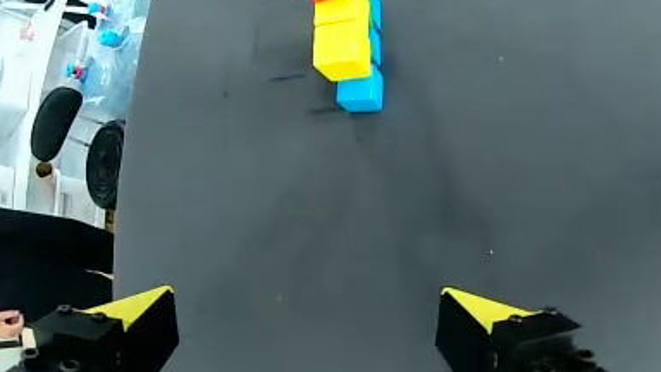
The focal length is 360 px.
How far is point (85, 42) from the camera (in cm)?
134.6
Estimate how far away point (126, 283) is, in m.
0.417
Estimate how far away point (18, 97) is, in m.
1.057
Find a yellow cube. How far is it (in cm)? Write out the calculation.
Pixel: (343, 49)
Endpoints: (339, 23), (344, 80)
Size in pixels = √((344 - 339)² + (80 - 23)²) = 57 px
True size ≈ 3.8 cm
Distance from the camera = focal length × true size / size in pixels = 360 × 3.8 / 57 = 24.0 cm
